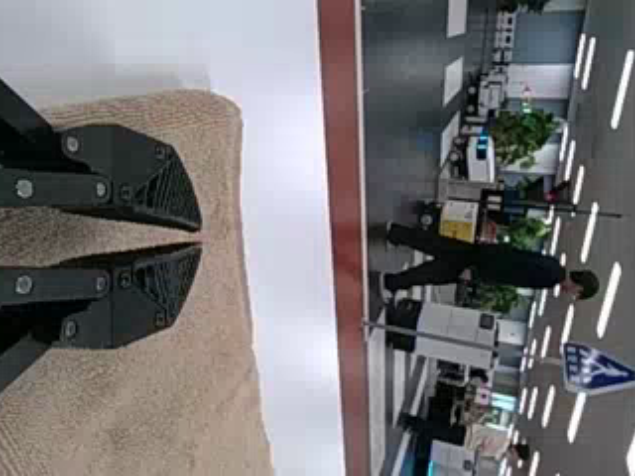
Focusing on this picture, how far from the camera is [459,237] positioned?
5.257 meters

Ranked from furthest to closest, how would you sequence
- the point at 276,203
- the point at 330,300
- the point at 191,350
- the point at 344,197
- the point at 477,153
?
the point at 477,153
the point at 344,197
the point at 330,300
the point at 276,203
the point at 191,350

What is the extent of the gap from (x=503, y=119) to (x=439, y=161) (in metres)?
3.165

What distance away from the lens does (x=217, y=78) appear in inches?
11.44

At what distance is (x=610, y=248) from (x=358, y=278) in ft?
16.832

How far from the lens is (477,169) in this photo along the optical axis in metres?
6.740

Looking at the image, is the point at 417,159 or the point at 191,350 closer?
the point at 191,350

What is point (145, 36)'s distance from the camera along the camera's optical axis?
0.235 meters

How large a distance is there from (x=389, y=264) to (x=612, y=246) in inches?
168.81

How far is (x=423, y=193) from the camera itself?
5.542m

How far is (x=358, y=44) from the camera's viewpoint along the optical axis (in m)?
2.812

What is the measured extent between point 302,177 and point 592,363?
3.274m

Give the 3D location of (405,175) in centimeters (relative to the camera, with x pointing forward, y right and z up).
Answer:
(450.1, 94.3, 66.3)

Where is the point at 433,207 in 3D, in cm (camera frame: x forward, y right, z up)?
(553.5, 152.6, 40.3)

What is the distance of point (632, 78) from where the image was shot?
640.7 cm

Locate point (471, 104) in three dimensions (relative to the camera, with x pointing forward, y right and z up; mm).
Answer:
(8696, 3204, 2785)

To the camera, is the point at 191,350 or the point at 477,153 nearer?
the point at 191,350

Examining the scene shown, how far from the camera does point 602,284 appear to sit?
6703mm

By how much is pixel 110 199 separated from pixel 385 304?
14.367 ft

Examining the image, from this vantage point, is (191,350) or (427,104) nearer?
(191,350)

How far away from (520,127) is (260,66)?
30.666 ft

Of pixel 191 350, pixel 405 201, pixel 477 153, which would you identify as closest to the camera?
pixel 191 350

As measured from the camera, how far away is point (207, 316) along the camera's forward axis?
0.926 feet
